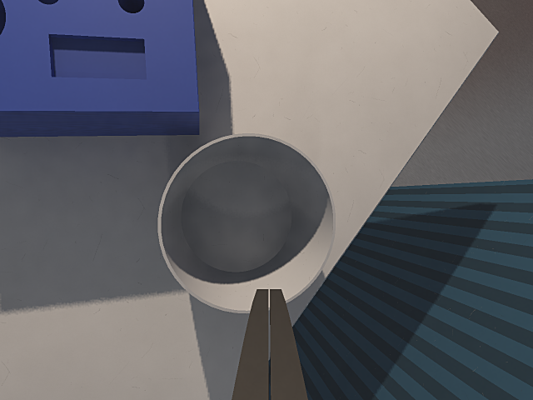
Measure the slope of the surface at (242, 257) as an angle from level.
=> Approx. 0°.
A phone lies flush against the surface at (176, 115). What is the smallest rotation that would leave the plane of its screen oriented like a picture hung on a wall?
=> Approx. 2°.
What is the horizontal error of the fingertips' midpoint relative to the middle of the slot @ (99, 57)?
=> Approx. 15 centimeters.
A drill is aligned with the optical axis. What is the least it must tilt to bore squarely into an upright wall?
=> Approx. 78°.
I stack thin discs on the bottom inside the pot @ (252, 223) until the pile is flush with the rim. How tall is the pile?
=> Approx. 7 centimeters.
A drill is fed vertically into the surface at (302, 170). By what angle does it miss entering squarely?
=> Approx. 87°.
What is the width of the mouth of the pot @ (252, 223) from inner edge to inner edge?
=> Approx. 11 centimeters.
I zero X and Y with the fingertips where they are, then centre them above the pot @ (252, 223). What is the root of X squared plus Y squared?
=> Approx. 3 centimeters.
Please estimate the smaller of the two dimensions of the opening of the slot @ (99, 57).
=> Approx. 2 centimeters.
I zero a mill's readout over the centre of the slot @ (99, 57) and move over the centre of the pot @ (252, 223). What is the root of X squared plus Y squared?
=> Approx. 13 centimeters.
